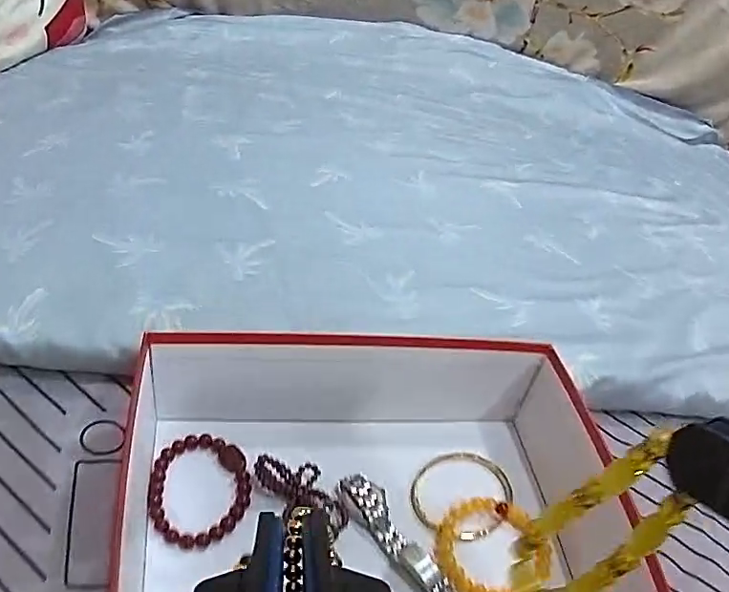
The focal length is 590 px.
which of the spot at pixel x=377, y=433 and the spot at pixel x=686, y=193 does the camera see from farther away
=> The spot at pixel x=686, y=193.
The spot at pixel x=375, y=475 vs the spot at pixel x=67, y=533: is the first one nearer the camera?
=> No.
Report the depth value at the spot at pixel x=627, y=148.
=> 84.2cm.
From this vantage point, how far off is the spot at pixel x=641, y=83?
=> 103.3cm.
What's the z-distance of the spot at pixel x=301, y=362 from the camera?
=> 30.3cm.
